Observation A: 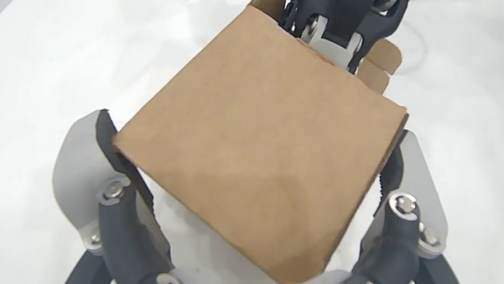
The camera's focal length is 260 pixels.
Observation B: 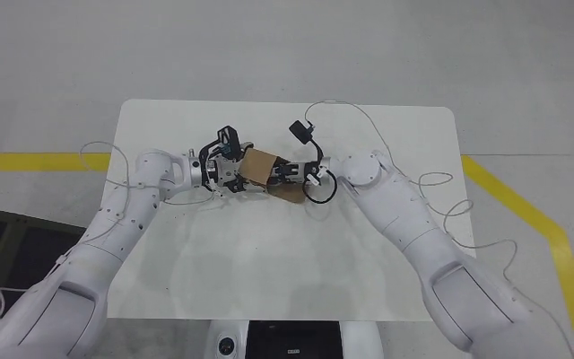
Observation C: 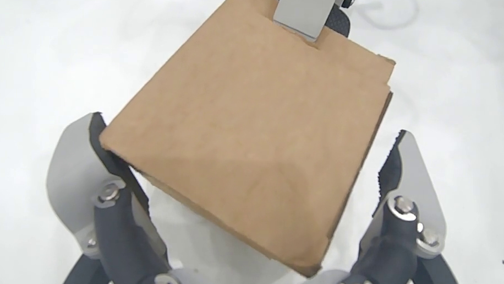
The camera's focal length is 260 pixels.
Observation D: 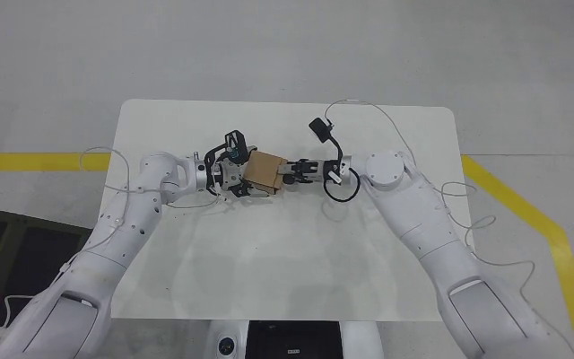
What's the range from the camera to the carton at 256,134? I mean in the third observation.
9.9cm or so.

